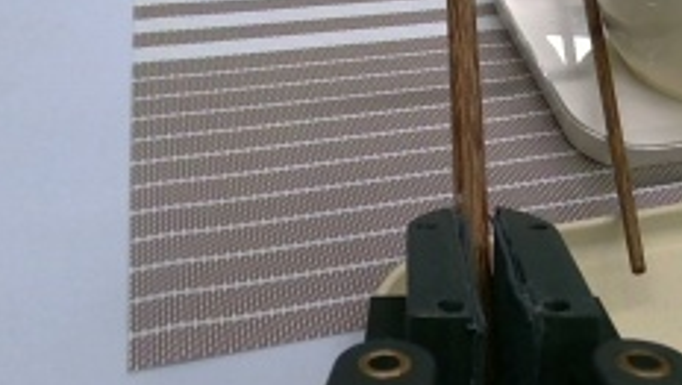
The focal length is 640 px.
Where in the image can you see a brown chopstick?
(462, 51)

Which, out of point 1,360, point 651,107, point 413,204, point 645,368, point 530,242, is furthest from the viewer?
point 651,107

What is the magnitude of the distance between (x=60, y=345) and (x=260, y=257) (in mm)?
66

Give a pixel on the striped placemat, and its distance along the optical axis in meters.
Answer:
[289,95], 0.281 meters

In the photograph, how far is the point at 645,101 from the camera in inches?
10.84

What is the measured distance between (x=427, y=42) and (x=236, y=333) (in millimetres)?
173

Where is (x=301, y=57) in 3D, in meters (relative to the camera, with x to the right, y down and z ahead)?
(-0.017, -0.062, 0.299)

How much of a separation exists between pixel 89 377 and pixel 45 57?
16.4cm

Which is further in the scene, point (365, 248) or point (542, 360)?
point (365, 248)

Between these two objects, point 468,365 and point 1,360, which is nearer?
point 468,365

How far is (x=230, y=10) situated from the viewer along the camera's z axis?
0.326 meters

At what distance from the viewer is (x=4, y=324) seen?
20.8 centimetres

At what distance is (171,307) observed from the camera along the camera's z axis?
211mm

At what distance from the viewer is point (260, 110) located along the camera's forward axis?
0.275 m

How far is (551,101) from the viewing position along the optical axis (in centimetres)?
26.5

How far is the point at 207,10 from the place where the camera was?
32.5cm

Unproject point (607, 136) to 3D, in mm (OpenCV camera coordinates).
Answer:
(112, -24, 260)

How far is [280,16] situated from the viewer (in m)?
0.322
